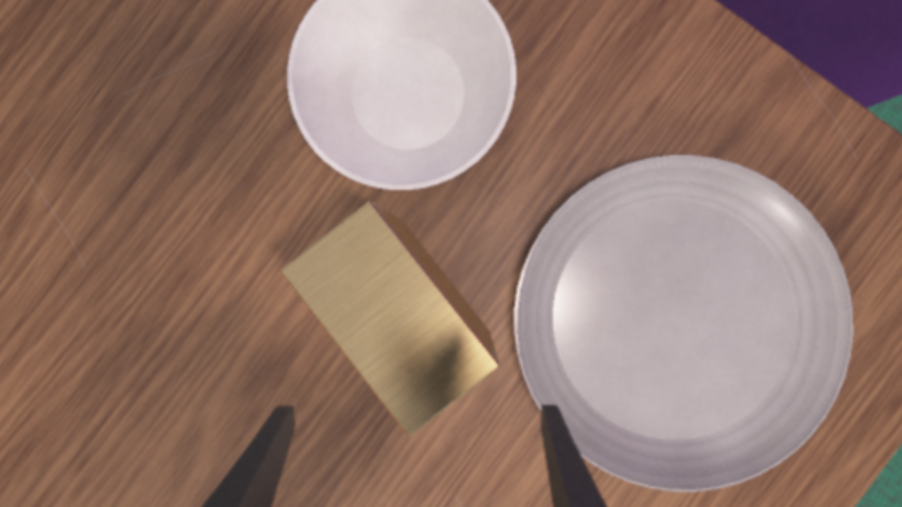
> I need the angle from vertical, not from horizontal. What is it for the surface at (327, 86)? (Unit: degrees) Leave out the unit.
38
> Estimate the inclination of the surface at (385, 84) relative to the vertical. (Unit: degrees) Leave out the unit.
90
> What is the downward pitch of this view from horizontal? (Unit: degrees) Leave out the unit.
88
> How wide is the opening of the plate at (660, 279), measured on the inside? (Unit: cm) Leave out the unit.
19.7
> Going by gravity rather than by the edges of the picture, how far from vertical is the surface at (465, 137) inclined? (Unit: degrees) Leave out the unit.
37
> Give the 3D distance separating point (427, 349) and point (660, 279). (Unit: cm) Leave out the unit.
19.3
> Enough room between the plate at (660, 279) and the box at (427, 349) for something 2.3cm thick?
no
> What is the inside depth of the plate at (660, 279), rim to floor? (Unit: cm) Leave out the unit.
1.8
